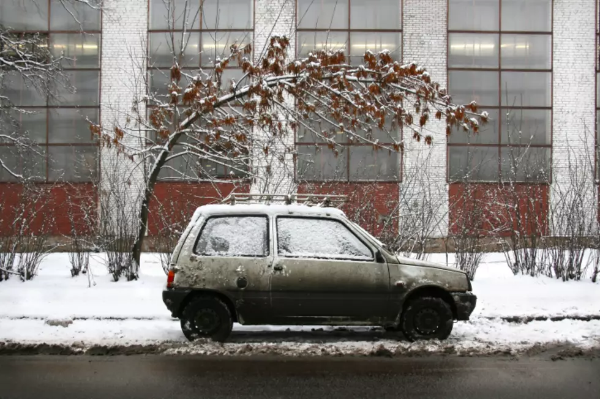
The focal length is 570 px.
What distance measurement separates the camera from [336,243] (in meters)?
7.39

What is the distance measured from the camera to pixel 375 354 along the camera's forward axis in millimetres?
6715

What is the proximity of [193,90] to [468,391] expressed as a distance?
22.4 feet

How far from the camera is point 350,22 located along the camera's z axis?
2047cm

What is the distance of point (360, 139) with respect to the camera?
11133 mm

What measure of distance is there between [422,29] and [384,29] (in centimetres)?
134

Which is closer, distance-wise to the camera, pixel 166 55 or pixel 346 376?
pixel 346 376

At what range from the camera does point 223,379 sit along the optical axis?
18.6ft

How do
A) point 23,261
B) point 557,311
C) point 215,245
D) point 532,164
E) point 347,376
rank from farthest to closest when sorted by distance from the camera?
1. point 532,164
2. point 23,261
3. point 557,311
4. point 215,245
5. point 347,376

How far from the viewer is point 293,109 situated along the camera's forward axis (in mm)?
11906

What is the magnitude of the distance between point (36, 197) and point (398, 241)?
9.01 metres

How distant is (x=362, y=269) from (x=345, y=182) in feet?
25.5

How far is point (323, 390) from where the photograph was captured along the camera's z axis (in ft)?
17.3

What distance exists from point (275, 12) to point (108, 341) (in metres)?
15.6

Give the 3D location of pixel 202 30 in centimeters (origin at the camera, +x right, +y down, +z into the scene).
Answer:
(-331, -578, 1958)

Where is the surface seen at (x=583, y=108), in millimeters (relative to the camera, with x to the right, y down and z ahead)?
(10060, -3252, 20375)

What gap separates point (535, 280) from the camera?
37.7ft

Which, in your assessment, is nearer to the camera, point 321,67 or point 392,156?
point 321,67

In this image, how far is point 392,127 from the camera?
1068cm

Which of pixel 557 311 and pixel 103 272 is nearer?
pixel 557 311

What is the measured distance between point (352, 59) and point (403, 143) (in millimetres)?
9310

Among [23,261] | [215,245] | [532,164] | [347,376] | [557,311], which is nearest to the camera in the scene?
[347,376]

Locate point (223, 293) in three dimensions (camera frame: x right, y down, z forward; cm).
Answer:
(-96, 118, 719)
